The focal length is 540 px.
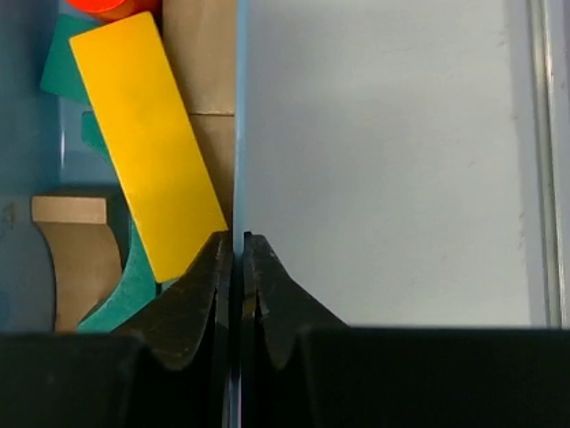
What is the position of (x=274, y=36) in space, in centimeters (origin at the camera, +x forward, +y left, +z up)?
(20.5, 0.4, 6.9)

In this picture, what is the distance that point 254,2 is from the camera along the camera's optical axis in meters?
0.201

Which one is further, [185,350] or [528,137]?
[528,137]

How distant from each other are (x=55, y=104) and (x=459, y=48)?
16.3cm

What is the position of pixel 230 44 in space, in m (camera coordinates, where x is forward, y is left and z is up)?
(0.152, 0.016, 0.049)

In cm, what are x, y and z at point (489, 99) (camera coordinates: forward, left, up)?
(23.6, -8.7, 4.9)

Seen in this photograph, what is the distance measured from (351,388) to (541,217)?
10.16 inches

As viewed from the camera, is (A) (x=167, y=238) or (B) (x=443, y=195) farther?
(B) (x=443, y=195)

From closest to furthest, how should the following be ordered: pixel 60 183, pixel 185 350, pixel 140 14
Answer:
pixel 185 350 → pixel 140 14 → pixel 60 183

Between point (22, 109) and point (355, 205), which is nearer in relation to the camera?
point (22, 109)

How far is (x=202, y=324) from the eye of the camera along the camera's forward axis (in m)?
0.084

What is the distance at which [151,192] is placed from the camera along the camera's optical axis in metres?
0.150

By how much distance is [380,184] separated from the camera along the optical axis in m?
0.229

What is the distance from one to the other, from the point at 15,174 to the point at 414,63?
0.520 feet

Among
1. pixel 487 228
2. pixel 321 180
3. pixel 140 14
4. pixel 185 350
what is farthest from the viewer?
pixel 487 228

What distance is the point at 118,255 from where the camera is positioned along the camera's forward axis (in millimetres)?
181

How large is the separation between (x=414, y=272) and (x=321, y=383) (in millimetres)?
216

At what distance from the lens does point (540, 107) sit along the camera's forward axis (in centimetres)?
25.3

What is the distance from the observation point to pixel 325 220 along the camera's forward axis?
22.6cm

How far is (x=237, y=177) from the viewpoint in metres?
0.127

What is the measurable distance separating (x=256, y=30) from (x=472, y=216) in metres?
0.123

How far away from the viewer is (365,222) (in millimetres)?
231

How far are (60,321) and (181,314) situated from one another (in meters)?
0.120
